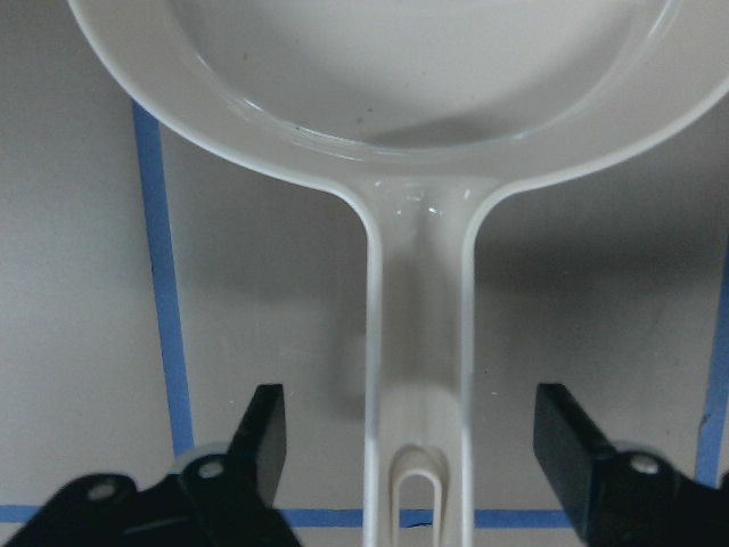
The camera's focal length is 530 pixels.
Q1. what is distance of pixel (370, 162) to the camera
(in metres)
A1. 0.185m

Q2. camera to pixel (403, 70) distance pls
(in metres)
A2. 0.197m

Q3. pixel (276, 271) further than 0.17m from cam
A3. yes

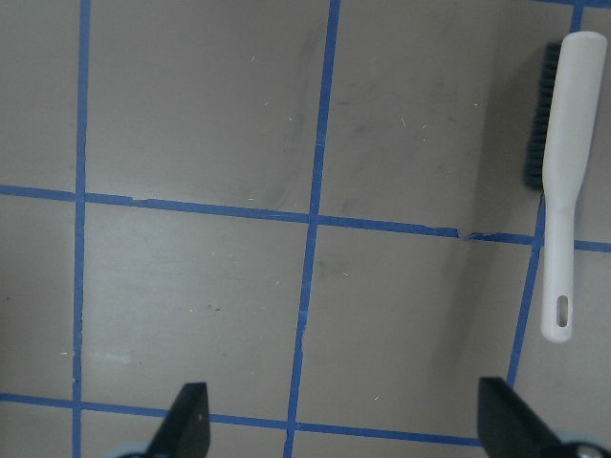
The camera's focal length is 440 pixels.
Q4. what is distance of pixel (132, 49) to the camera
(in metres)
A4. 0.437m

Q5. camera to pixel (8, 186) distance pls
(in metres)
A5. 0.461m

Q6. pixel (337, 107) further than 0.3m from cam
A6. yes

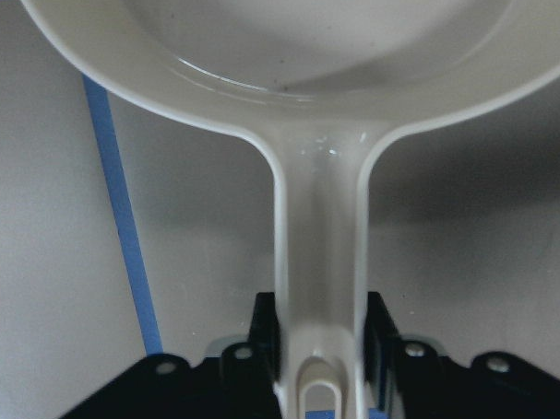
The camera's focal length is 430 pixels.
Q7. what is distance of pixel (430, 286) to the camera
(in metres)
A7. 0.220m

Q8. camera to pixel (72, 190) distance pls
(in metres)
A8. 0.213m

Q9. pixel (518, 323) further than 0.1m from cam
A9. yes

